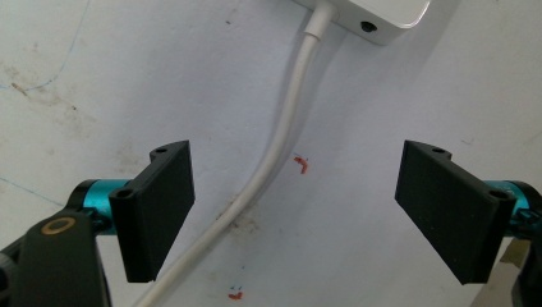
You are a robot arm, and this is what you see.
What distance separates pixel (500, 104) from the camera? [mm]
166
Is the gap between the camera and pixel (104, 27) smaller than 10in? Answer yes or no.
yes
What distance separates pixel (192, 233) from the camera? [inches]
6.9
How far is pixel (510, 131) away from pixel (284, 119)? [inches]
5.5
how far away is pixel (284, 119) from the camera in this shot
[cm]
16.1
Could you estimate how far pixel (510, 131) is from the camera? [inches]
6.6
